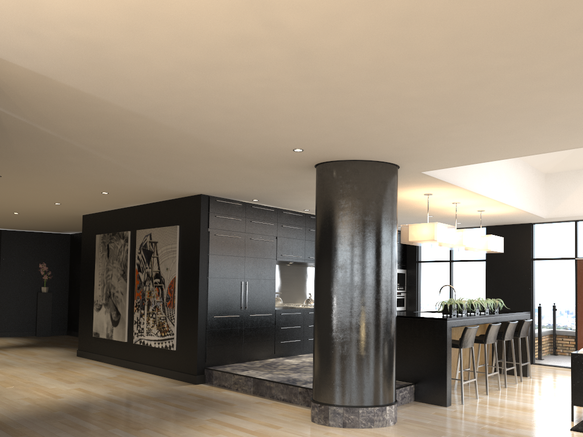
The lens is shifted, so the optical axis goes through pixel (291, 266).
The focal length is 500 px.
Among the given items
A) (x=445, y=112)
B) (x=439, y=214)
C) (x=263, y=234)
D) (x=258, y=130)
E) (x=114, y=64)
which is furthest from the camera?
(x=439, y=214)

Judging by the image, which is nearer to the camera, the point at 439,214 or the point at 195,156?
the point at 195,156

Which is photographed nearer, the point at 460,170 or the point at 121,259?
the point at 460,170

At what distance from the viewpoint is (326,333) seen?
5.20 m

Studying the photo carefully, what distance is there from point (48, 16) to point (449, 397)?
556cm

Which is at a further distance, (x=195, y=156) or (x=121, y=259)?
(x=121, y=259)

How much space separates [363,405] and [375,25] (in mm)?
3687

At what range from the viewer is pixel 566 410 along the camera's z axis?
5998mm

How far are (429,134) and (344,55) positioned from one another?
5.51 ft

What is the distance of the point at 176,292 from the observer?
7.54 m

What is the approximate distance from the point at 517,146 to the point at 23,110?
418 cm

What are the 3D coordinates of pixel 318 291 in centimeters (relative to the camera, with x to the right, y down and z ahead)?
(28, 26, 529)

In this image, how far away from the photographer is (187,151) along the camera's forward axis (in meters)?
4.97

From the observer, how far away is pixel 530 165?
8556 mm

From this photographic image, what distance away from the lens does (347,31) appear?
258cm

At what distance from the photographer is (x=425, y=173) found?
576 cm

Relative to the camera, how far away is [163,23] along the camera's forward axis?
8.29ft

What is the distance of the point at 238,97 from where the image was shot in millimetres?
3515

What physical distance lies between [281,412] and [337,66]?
12.9 ft

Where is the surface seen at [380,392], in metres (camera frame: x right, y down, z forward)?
(0.91, 1.29, 5.14)

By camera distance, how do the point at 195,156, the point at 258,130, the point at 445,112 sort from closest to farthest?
the point at 445,112
the point at 258,130
the point at 195,156

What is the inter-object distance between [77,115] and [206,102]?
1.13 metres

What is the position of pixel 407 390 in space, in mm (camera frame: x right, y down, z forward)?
(1433, 1527, 6216)
